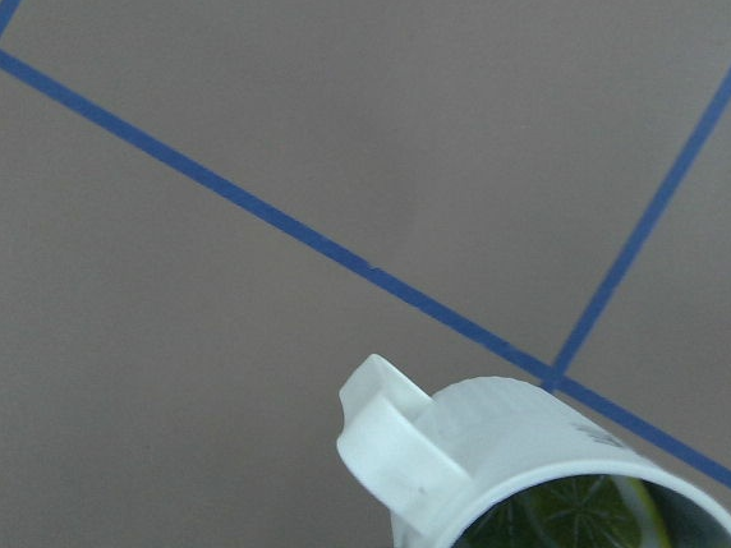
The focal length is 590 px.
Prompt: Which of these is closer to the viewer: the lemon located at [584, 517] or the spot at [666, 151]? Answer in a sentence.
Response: Comparing the lemon located at [584, 517] and the spot at [666, 151], the smaller distance from the camera belongs to the lemon located at [584, 517].

